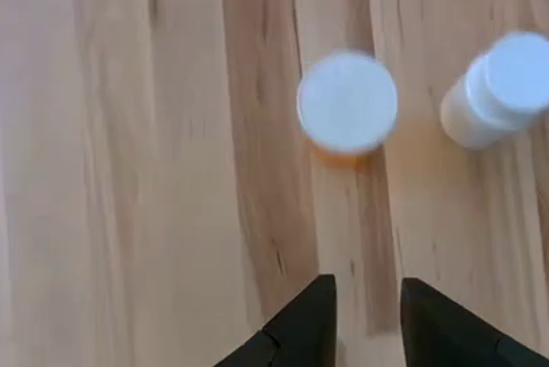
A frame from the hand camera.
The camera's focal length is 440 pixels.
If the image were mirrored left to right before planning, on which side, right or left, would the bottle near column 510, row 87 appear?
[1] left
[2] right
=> 1
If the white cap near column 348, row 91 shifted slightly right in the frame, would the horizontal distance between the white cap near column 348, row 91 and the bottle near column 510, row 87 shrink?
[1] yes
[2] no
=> 1
